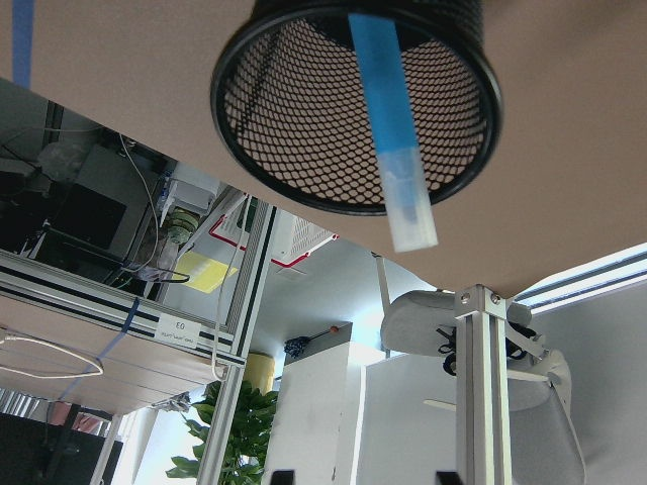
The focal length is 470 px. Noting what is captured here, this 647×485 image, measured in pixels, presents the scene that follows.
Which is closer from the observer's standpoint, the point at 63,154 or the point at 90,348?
the point at 90,348

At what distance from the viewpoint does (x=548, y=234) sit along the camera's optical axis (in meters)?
0.340

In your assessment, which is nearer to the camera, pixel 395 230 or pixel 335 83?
pixel 395 230

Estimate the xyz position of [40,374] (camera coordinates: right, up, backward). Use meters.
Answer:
(-0.784, -0.371, -1.289)

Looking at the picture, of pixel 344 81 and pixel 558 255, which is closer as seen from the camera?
pixel 344 81

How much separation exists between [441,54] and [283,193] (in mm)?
96

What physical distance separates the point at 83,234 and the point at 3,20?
111.8 cm

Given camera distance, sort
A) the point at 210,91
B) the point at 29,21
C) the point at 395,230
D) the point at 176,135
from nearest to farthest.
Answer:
the point at 210,91, the point at 395,230, the point at 29,21, the point at 176,135

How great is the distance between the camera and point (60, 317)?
81.4cm

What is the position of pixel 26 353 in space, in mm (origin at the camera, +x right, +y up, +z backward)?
(-696, -263, -1089)

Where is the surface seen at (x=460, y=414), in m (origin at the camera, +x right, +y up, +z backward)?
(0.112, -0.143, -0.383)

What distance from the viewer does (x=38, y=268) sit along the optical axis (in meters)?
0.800

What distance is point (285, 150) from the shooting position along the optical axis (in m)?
0.185

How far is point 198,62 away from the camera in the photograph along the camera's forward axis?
0.834ft

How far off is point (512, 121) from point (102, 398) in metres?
1.634

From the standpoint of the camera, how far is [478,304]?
0.412 metres

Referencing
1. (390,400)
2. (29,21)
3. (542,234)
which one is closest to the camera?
(29,21)

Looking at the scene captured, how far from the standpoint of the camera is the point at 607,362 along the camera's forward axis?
1.610 metres

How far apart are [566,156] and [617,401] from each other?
160.9 cm

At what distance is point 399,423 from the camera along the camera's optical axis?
2.399 m

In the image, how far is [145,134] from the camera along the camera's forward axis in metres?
0.311

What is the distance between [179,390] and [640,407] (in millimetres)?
1404

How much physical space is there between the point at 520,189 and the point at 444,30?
0.214 metres
